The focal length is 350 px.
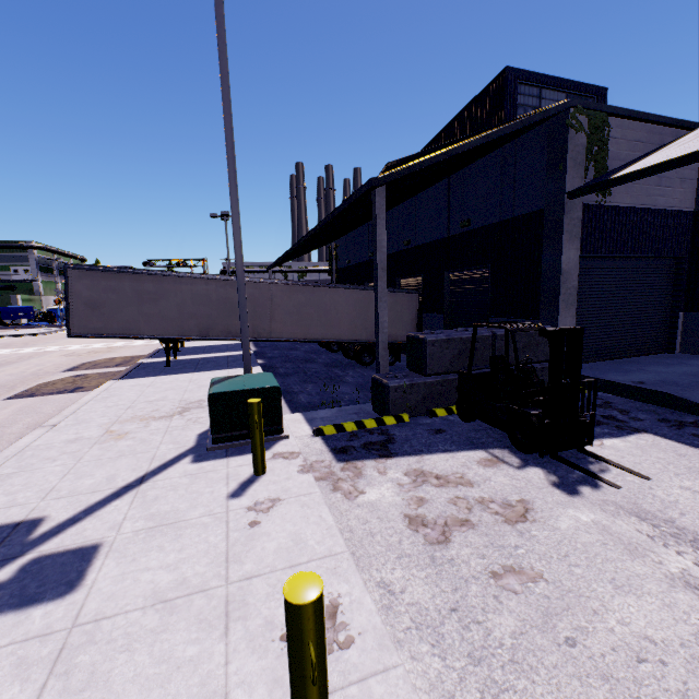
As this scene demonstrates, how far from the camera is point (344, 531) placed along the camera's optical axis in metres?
4.30

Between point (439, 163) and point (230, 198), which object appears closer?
point (230, 198)

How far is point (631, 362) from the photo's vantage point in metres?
11.6

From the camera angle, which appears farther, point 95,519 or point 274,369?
point 274,369

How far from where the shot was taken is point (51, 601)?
3256mm

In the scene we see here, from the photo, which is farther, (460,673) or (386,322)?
(386,322)

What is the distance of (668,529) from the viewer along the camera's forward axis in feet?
13.6

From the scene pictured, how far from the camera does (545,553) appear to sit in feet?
12.6

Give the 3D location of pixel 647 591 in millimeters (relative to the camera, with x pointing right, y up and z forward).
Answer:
(2817, -2290, 3309)

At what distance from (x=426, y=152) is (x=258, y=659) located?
745 inches

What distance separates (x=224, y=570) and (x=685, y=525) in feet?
17.5

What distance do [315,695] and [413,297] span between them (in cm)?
1730

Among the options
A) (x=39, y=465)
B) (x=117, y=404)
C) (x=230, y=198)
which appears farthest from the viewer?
(x=117, y=404)

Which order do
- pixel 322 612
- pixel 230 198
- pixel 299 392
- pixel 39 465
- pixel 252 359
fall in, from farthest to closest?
1. pixel 252 359
2. pixel 299 392
3. pixel 230 198
4. pixel 39 465
5. pixel 322 612

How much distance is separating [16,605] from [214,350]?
56.8 feet

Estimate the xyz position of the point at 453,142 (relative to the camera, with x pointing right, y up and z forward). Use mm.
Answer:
(4414, 8758, 14789)

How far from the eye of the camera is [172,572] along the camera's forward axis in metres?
3.55

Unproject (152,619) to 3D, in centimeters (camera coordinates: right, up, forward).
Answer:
(-171, -234, 303)

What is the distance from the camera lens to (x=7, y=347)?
88.4 ft

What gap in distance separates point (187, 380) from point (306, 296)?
656cm

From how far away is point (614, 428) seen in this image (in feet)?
23.5

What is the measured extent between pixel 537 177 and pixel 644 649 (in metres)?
11.9

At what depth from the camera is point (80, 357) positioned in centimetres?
2045
